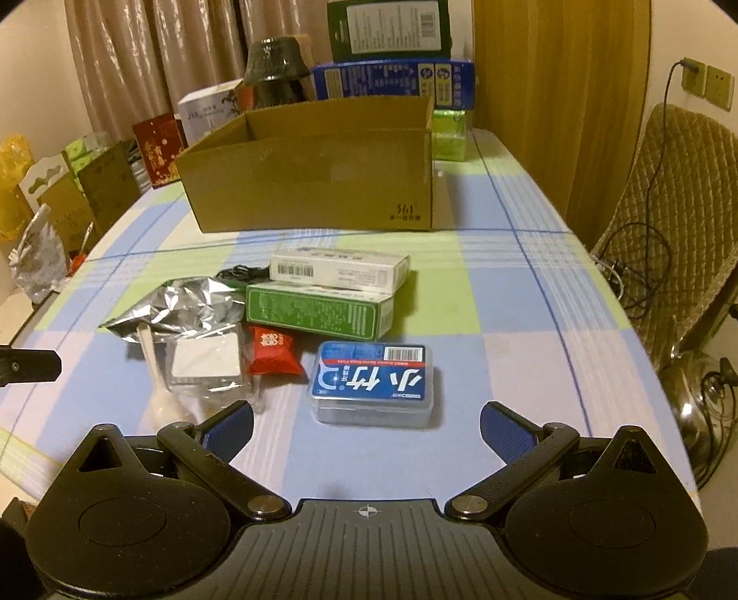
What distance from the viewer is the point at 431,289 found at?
340 mm

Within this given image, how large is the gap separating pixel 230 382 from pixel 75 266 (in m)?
1.17

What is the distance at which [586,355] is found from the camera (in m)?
0.26

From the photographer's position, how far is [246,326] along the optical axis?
29.0 cm

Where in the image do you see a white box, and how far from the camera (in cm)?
(338, 273), 30.3 cm

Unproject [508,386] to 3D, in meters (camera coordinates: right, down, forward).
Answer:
(0.108, 0.066, 0.248)

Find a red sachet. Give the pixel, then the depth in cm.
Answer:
[272,354], 26.4 cm

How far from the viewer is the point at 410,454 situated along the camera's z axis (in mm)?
216

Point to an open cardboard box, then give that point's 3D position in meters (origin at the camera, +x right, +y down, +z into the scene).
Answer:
(312, 170), at (-0.065, -0.151, 0.382)

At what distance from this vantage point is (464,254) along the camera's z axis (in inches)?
14.93

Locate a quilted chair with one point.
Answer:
(675, 222)

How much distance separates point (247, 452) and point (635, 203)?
0.95 meters

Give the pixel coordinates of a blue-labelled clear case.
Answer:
(372, 382)

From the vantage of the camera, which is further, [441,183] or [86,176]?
[86,176]

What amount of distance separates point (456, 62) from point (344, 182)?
1.035ft

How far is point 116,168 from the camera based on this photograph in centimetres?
110.6

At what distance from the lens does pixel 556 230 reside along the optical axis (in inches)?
15.96

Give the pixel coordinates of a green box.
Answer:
[317, 312]

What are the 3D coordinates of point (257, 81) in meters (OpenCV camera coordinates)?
(-0.194, -0.387, 0.503)

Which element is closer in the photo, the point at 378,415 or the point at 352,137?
the point at 378,415

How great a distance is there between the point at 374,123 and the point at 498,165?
232mm

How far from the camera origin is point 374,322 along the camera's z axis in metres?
0.25

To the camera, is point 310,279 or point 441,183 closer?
point 310,279
